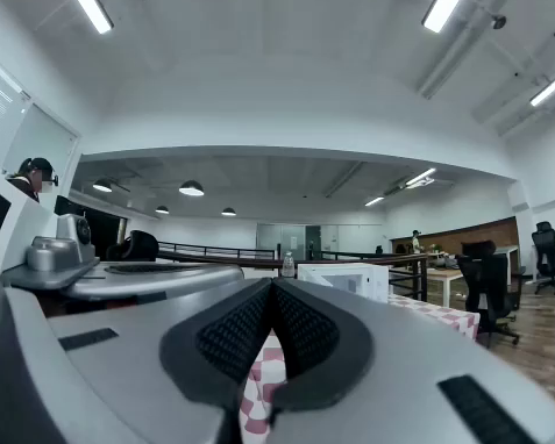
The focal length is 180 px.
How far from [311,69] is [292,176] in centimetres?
315.1

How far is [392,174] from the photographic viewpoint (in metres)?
4.464

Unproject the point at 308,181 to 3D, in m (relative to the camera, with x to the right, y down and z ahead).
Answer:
(0.964, -1.212, 5.206)

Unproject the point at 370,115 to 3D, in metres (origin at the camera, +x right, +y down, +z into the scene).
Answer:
(1.208, -1.324, 1.836)

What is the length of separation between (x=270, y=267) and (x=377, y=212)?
19.039ft

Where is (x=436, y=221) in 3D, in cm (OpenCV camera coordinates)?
(454.6, 14.4, 406.6)

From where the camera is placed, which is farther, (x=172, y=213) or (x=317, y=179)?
(x=172, y=213)

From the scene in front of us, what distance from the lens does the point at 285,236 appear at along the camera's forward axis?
630.4 cm

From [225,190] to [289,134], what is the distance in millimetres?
4606

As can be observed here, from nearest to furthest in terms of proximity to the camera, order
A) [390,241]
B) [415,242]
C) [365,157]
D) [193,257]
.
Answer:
[193,257]
[365,157]
[415,242]
[390,241]

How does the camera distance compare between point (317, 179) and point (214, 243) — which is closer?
point (317, 179)

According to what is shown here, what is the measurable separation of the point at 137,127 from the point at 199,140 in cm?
101.6

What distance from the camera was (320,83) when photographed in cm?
183.6

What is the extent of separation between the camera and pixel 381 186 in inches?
207.49

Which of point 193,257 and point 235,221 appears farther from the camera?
point 235,221

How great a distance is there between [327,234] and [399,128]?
448.3 cm

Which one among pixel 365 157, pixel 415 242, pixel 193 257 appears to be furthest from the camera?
pixel 415 242

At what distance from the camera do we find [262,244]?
245.91 inches

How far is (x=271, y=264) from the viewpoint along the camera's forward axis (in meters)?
1.404

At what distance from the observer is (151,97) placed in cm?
174.9

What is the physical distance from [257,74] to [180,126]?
120.2 centimetres

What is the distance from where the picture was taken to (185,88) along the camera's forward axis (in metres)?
1.762

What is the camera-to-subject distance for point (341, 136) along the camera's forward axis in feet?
5.833
